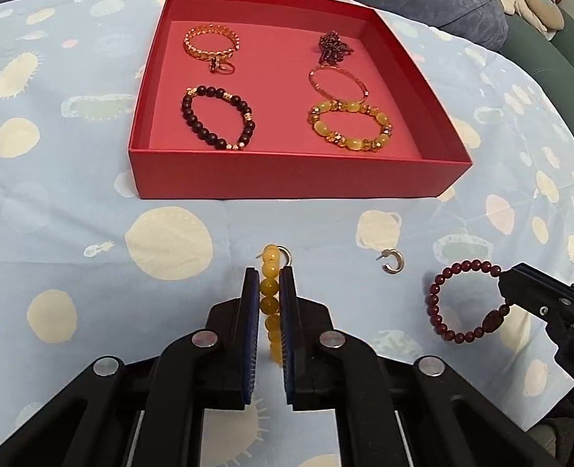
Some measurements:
> Could you tell me how far apart the spot at pixel [102, 30] and the spot at pixel [298, 351] really are? Round it.
37 cm.
> Given the spot at pixel [429, 80] and the spot at pixel [144, 154], return the one closer to the camera.
The spot at pixel [144, 154].
> The spot at pixel [298, 351] nearer to the lens than the spot at pixel [469, 30]?
Yep.
> From the camera, how far is the spot at pixel [239, 379]? Round it.
7 cm.
> Which is farther out, the spot at pixel [102, 30] or the spot at pixel [530, 64]?
The spot at pixel [530, 64].
> For the log: distance between the spot at pixel [239, 379] and the spot at pixel [144, 154]? Round it.
13 cm.
